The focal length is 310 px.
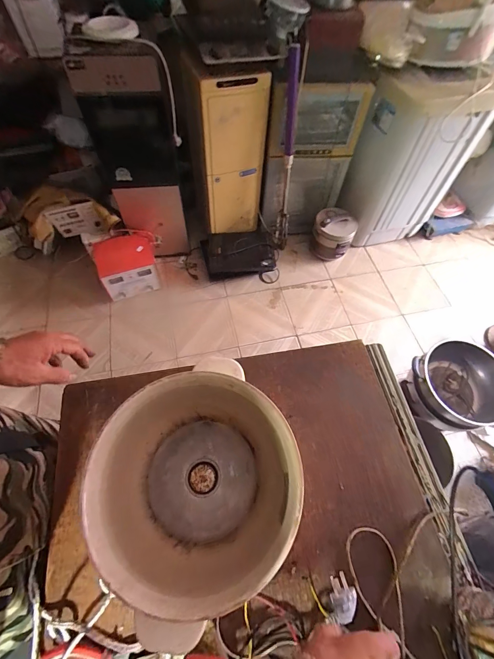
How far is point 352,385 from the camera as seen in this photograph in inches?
23.51

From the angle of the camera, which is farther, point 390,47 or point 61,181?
point 61,181

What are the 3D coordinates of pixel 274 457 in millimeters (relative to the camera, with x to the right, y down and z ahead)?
(42, 192, 473)

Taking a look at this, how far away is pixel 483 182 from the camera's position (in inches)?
60.92

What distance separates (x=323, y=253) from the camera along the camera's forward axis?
1600 mm

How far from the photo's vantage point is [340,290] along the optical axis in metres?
1.59

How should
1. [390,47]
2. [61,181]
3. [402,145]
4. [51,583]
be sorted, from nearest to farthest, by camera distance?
[51,583] < [390,47] < [402,145] < [61,181]

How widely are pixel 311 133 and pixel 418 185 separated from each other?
23.13 inches

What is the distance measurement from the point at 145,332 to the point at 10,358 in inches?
44.11

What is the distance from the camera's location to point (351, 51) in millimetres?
902

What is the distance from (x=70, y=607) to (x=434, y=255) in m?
2.01

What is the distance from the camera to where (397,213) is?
150.2 centimetres

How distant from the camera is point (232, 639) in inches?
17.06

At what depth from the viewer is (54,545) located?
18.80 inches

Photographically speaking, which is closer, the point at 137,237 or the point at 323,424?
the point at 323,424

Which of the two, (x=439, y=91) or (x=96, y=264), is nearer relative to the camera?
(x=439, y=91)

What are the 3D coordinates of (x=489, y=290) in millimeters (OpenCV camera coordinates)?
(1316, -212, 1660)

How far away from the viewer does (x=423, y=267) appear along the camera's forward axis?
1.70m

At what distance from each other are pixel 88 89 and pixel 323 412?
1.09 meters

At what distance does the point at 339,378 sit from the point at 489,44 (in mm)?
1316

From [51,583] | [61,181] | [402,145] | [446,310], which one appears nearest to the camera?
[51,583]

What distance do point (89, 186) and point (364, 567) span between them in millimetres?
1641

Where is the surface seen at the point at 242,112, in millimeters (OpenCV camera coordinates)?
(-13, -742, 1033)
